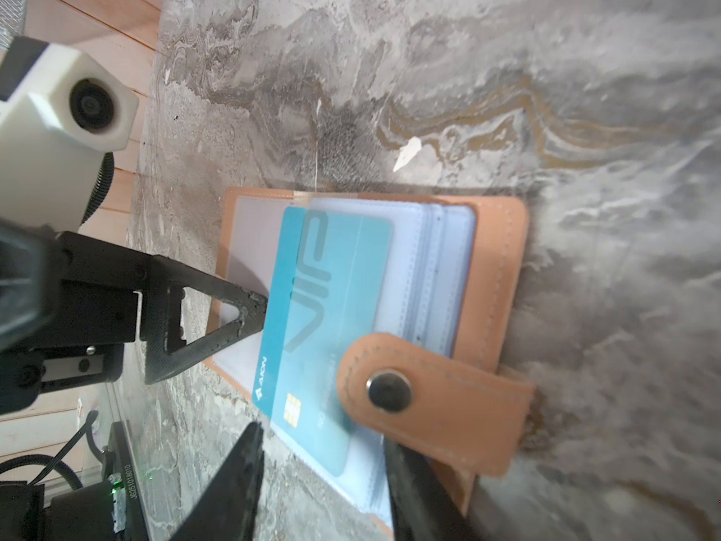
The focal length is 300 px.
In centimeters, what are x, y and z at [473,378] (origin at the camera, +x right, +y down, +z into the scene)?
(2.4, 2.2, 6.8)

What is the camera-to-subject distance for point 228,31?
22.7cm

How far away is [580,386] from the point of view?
77mm

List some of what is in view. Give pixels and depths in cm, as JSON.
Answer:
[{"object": "tan card holder", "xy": [499, 263], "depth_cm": 8.5}, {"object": "teal credit card", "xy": [332, 299], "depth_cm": 11.0}]

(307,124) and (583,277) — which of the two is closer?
(583,277)

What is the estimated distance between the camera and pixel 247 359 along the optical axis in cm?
15.6

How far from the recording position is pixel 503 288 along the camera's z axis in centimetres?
8.4

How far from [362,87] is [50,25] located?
53.7cm

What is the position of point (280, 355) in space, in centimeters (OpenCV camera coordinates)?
(-3.4, 3.3, 12.2)

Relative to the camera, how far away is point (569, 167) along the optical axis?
0.267ft

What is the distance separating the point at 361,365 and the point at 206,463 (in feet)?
0.637

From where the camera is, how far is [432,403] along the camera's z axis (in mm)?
68

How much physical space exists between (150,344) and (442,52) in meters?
0.179

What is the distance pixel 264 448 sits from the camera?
0.505ft

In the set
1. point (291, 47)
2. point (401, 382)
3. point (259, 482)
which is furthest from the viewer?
point (291, 47)

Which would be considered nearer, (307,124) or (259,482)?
(259,482)

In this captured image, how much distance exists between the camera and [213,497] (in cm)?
6.3

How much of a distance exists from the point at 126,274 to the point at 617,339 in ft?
0.619
